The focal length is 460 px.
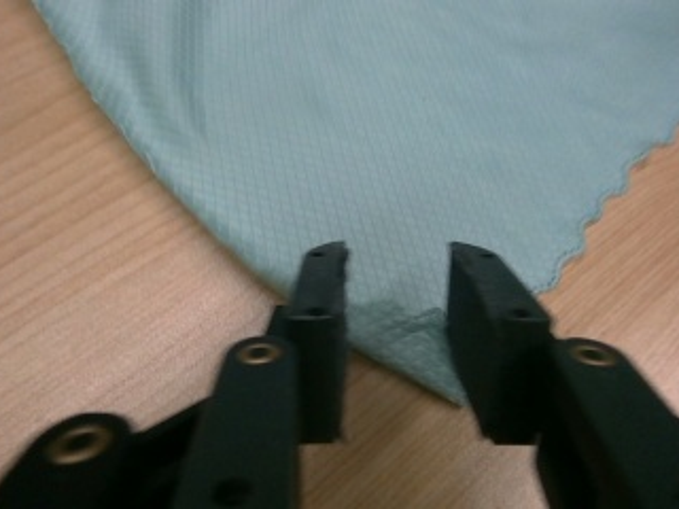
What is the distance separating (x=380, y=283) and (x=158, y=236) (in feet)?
0.210

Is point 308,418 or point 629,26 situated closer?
point 308,418

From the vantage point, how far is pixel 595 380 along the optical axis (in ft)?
0.203

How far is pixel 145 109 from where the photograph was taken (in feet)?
0.499

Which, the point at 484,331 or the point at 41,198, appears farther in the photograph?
the point at 41,198

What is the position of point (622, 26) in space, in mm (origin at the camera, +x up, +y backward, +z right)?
(85, -168, 106)

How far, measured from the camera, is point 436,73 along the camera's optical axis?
0.517 ft

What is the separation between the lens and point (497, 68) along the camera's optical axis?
158 mm

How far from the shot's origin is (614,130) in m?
0.146

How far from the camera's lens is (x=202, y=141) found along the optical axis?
0.479 feet

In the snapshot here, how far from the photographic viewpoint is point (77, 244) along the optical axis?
13.1 cm

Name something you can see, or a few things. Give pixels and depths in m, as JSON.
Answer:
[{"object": "cloth", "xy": [412, 117], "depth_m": 0.149}]

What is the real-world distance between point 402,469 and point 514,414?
0.131 ft

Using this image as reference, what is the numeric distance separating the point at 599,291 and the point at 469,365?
0.061m

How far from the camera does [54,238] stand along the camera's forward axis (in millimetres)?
132

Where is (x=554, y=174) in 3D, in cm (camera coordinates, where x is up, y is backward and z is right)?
(2.4, -13.9, 6.6)

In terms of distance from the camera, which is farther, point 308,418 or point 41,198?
point 41,198

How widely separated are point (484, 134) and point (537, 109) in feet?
0.072
